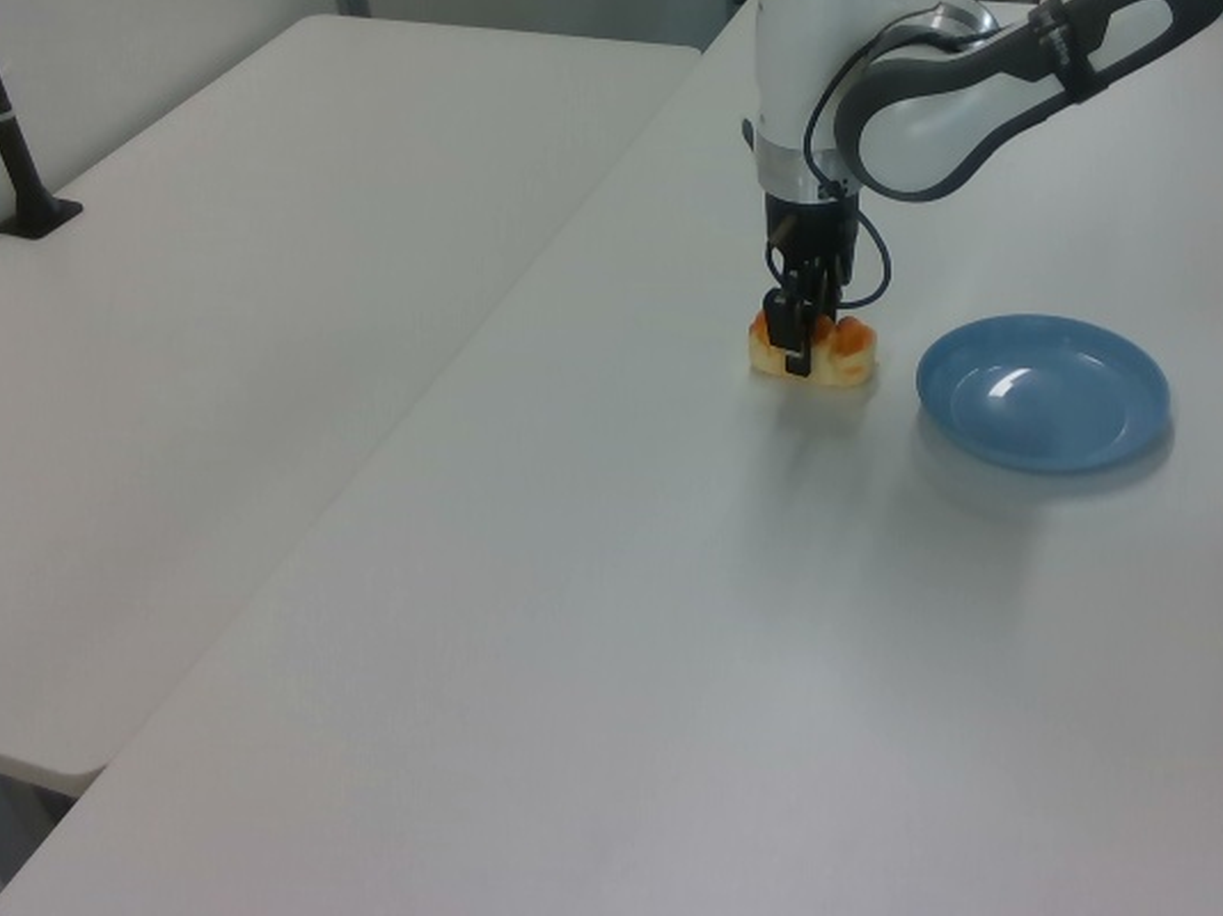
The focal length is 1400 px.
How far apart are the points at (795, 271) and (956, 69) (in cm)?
26.2
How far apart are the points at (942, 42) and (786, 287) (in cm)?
24.7
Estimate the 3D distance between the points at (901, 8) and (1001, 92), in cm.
12.7
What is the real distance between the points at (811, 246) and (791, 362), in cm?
11.7
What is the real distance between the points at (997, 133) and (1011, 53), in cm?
5.4
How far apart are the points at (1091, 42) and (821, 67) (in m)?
0.20
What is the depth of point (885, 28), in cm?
98.6
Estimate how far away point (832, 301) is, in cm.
120.2
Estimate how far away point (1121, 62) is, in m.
0.87
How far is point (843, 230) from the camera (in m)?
1.09
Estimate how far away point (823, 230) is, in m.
1.08
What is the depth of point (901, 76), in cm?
90.6
